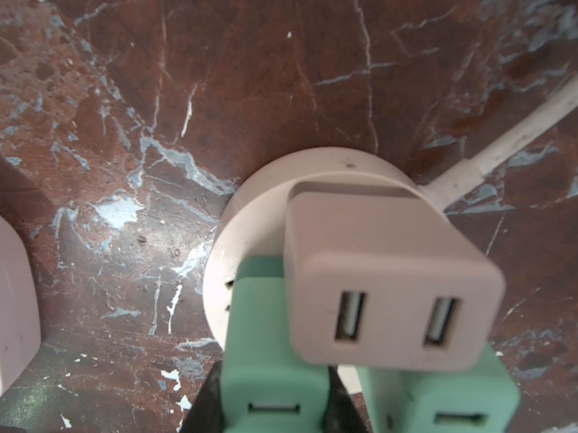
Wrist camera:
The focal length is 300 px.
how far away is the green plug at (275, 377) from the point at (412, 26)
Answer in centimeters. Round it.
Close to 11 cm.

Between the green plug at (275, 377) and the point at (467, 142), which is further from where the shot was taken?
It would be the point at (467, 142).

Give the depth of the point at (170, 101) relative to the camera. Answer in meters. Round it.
Depth: 0.11 m.

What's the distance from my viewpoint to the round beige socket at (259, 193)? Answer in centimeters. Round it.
The round beige socket at (259, 193) sits about 10 cm away.

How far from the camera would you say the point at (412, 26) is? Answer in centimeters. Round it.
Depth: 11 cm.

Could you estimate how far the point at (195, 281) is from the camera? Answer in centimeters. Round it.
It's about 15 cm away.

